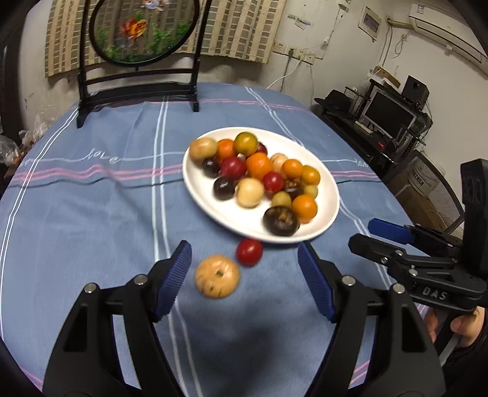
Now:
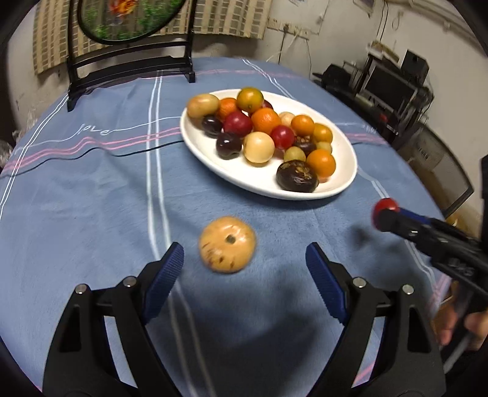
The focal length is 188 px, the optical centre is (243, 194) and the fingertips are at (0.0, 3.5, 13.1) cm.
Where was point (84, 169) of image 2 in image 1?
[95, 196]
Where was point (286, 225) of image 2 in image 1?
[267, 263]
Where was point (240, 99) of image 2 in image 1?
[237, 143]
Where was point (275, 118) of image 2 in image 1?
[267, 164]
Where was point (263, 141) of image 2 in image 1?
[254, 188]
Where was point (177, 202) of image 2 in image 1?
[178, 237]
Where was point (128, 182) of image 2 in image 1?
[137, 216]
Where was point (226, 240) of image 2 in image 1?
[216, 274]
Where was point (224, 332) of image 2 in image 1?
[210, 343]
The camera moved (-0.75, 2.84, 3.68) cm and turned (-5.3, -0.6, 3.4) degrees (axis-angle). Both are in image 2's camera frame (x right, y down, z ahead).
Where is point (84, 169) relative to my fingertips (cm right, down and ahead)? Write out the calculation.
Match in image 1: (95, 196)
Lens distortion: too large to triangulate
Depth by eye ~ 16.8 cm
Right of the camera ~ -19.6 cm
Down from the camera ~ -3.0 cm
From the fingertips = (right, down, depth) - fingertips = (-19.6, -3.0, 16.8) - (0.0, 3.5, 13.1) = (-19.6, -6.5, 3.7) cm
Between the fingers? no
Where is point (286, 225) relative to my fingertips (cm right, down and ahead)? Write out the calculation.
Match in image 1: (267, 263)
Lens distortion: too large to triangulate
Depth by eye ~ 18.2 cm
Right of the camera ~ 4.3 cm
Down from the camera ~ 3.1 cm
From the fingertips = (right, down, depth) - fingertips = (4.3, 3.1, 18.2) - (0.0, 3.5, 13.1) = (4.3, -0.4, 5.1) cm
Between the fingers? no
